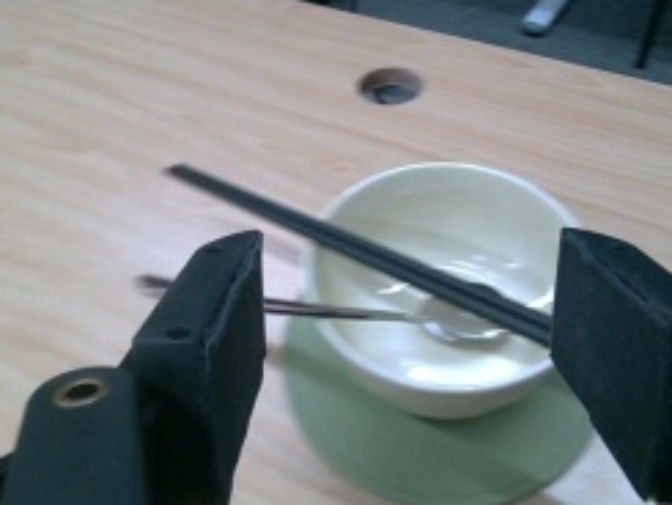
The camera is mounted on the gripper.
(1) Taking the thin metal handle at pixel (319, 311) as the reference, how far behind it is the spot at (122, 338) in depth? Use meters. Just the number.
Solution: 0.087
(2) Which is farther out, the spot at (514, 262) or the spot at (481, 410)?
Solution: spot at (514, 262)
(3) If I drew a straight line from the chopstick at pixel (363, 256) to the thin metal handle at pixel (319, 311), how long would it be? Use meters. Just the number.
Solution: 0.052
(4) What is the depth value of the chopstick at pixel (363, 256)? Use meters. Just the number.
Solution: 0.280
(5) Need depth of the spot at (349, 418) from the camera. Use meters. Just the number.
Solution: 0.280
(6) The spot at (599, 229) — depth? Use meters. Just the number.
Solution: 0.344
